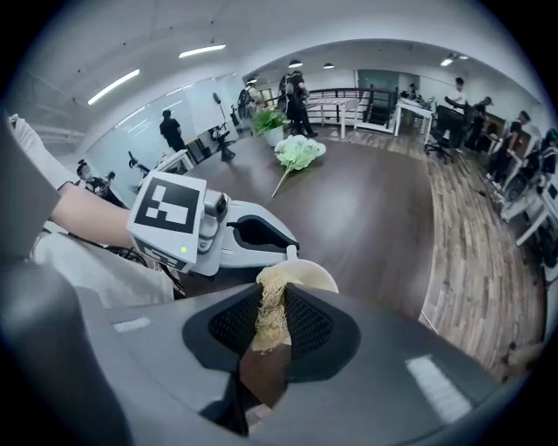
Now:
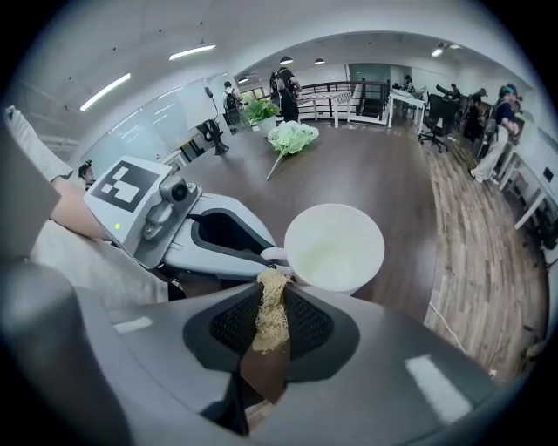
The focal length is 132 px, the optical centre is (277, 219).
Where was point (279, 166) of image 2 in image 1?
[285, 182]
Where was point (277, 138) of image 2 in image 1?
[284, 152]
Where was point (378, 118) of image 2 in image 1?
[385, 125]
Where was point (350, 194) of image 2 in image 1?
[352, 219]
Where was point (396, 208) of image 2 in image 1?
[394, 237]
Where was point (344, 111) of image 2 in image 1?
[351, 118]
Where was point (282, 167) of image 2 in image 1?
[287, 183]
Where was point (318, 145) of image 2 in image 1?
[325, 160]
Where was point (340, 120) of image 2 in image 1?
[347, 126]
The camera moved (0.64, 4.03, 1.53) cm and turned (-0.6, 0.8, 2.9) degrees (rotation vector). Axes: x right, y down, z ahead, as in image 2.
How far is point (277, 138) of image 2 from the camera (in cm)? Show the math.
Same point in image 1: (284, 152)
Lens distortion: too large to triangulate
Depth ≈ 42.5 cm
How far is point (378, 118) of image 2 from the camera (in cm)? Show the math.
Same point in image 1: (385, 125)
Lens distortion: too large to triangulate
Depth ≈ 220.9 cm
